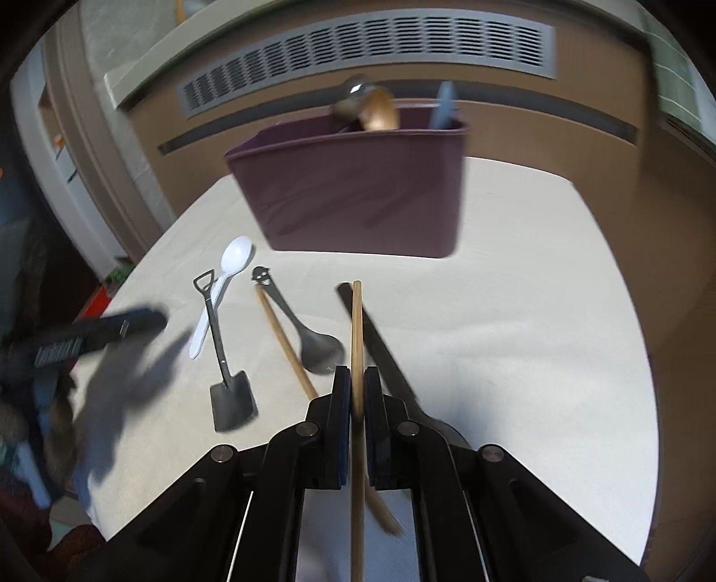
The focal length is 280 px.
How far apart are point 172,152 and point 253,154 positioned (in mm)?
471

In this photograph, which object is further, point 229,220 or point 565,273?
point 229,220

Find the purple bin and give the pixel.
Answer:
(358,202)

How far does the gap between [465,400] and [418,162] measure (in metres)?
0.144

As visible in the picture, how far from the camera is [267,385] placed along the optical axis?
6.56 inches

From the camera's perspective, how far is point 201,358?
189mm

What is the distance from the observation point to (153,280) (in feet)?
0.905

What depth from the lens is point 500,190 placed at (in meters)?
0.265

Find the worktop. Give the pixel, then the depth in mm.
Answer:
(515,314), 167 mm

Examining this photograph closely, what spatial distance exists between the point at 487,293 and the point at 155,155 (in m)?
0.702

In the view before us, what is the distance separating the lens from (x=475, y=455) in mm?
65

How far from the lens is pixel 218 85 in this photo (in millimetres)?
304

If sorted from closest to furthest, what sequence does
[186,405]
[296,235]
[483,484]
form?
[483,484], [186,405], [296,235]

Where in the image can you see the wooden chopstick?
(357, 331)

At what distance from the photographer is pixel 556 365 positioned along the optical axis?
0.137 metres

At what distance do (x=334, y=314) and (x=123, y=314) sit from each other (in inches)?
6.11

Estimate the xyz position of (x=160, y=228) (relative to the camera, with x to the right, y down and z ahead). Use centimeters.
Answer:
(-49.2, -18.8, 54.6)

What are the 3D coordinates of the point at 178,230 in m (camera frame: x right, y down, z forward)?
(-0.270, -0.112, 0.346)

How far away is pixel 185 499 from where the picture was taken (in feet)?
0.143

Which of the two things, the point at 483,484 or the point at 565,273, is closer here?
the point at 483,484
